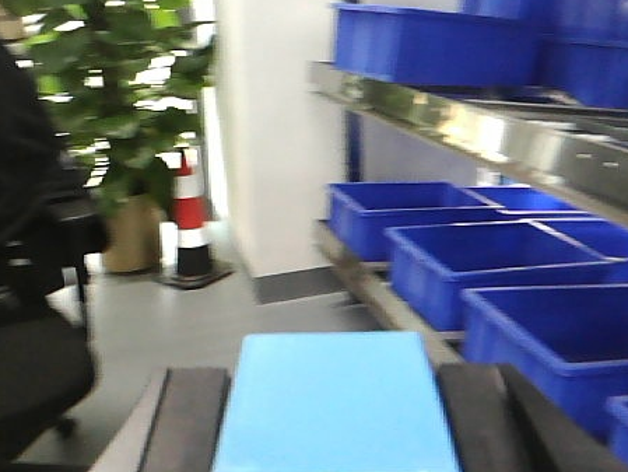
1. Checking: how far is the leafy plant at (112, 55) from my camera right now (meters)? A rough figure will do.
2.52
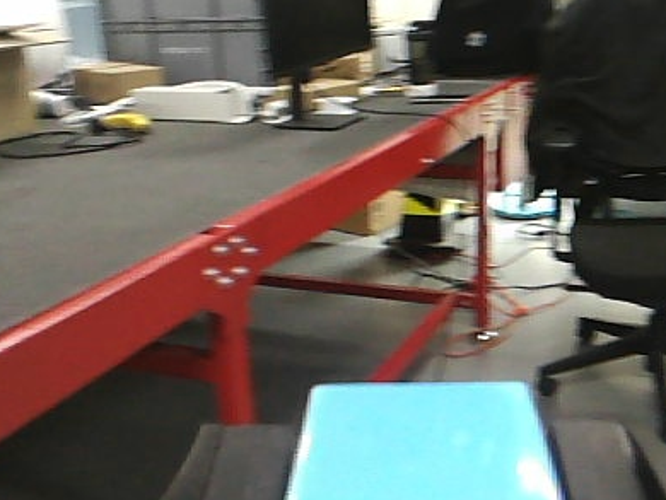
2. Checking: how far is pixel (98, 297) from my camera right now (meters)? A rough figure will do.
1.08
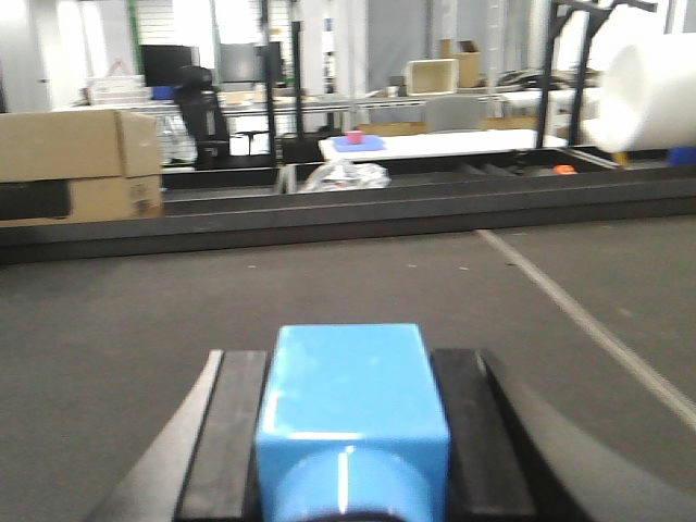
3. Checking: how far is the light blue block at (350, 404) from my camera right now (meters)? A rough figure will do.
0.09
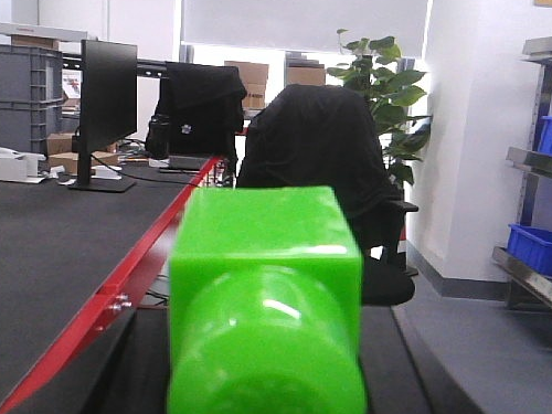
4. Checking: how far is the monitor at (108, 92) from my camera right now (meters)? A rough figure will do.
1.61
